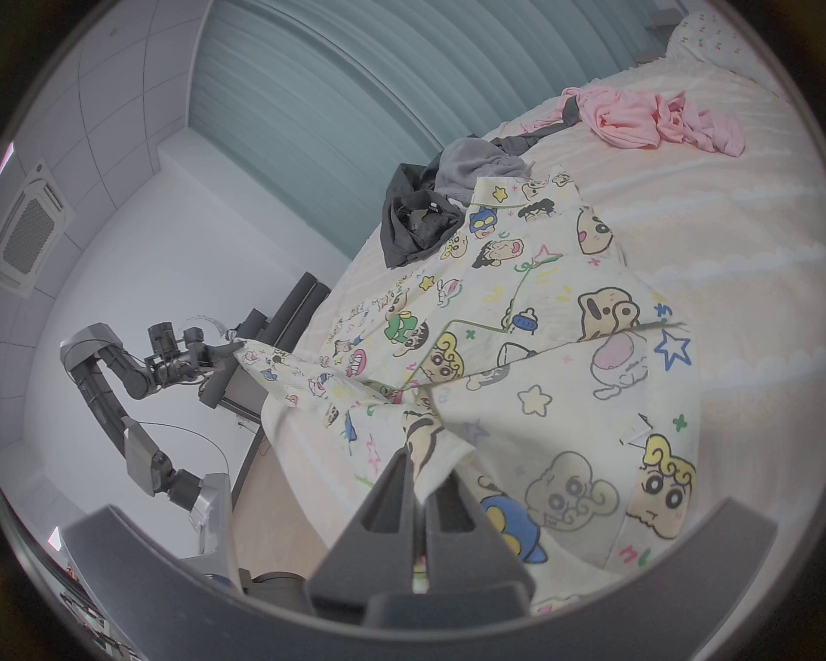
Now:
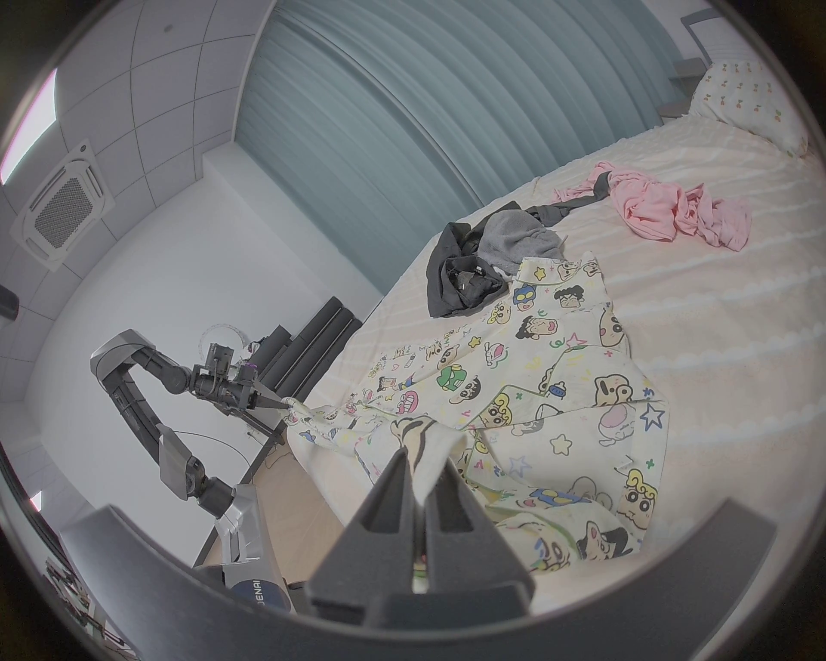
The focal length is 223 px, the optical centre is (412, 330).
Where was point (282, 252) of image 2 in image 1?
[248, 233]
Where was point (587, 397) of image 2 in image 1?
[569, 327]
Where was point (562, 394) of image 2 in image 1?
[532, 326]
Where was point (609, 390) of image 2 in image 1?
[603, 311]
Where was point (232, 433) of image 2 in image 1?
[223, 426]
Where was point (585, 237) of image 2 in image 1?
[555, 158]
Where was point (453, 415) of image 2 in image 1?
[396, 372]
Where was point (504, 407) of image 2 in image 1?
[451, 352]
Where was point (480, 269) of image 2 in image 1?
[435, 205]
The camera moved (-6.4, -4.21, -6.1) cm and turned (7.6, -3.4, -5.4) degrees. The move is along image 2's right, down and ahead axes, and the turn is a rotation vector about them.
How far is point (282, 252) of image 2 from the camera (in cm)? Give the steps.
Match in image 1: (248, 233)
Lens distortion: too large to triangulate
Depth by eye ~ 216.3 cm
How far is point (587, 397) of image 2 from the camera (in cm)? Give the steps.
Match in image 1: (569, 327)
Lens distortion: too large to triangulate
Depth by eye ~ 18.2 cm
